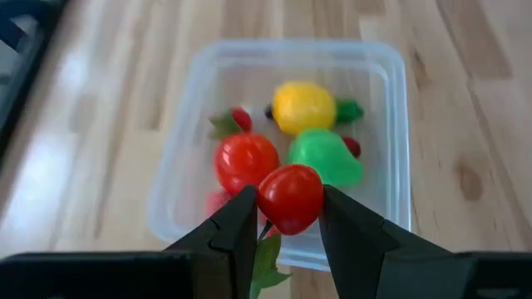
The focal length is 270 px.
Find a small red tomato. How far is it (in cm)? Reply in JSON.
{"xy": [291, 198], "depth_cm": 9.3}
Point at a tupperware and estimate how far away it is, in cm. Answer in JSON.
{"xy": [388, 179], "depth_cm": 23.6}
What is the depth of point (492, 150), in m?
0.234
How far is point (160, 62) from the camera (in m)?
0.333
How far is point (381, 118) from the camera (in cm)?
26.0
